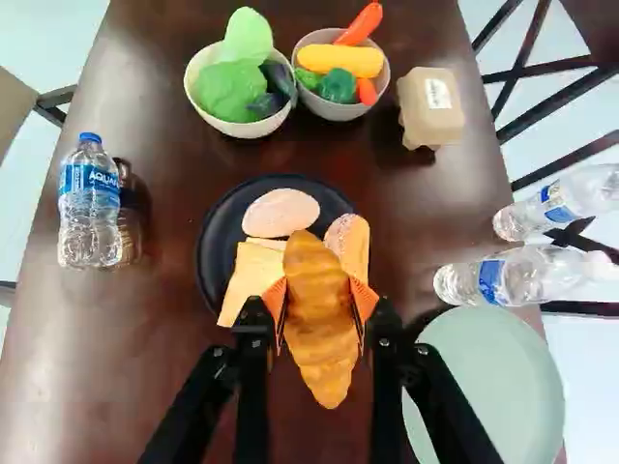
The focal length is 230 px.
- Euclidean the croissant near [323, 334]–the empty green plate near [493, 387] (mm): 338
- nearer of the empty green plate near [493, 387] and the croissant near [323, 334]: croissant
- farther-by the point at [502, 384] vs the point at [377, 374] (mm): 230
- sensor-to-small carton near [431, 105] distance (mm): 378
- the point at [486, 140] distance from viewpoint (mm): 457
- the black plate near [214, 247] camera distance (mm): 335
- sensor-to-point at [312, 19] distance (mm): 481
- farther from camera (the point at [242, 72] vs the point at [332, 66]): point at [332, 66]
